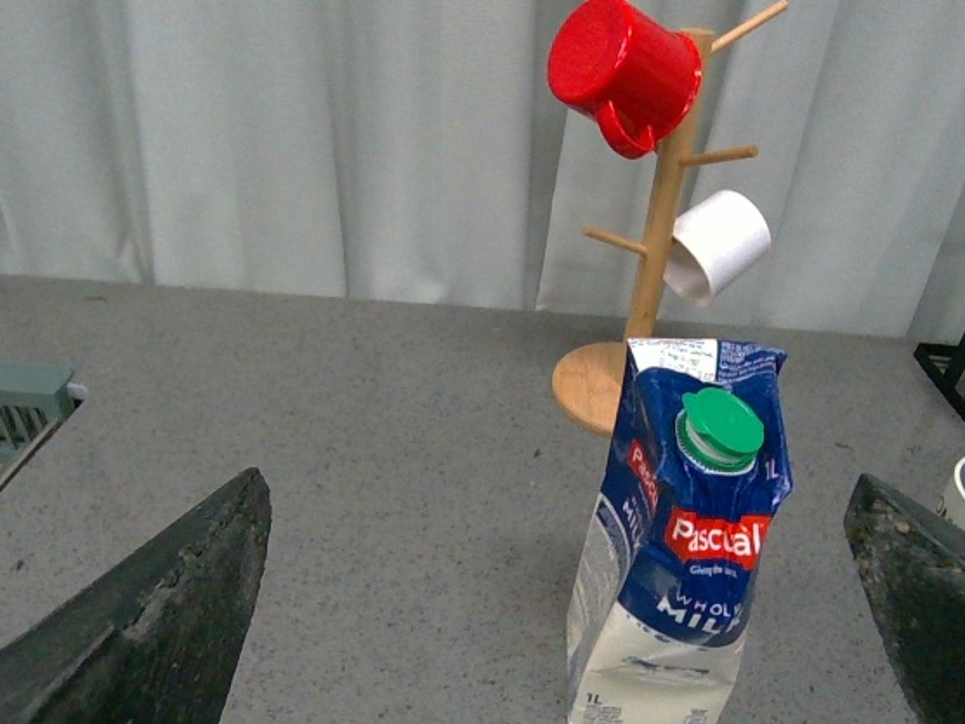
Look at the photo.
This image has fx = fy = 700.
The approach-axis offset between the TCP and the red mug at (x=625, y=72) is 35 centimeters.
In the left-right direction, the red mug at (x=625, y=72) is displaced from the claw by 7 centimeters right.
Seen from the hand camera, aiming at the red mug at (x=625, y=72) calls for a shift up.
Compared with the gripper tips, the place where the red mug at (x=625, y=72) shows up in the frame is higher.
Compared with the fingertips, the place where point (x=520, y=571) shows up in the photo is lower.
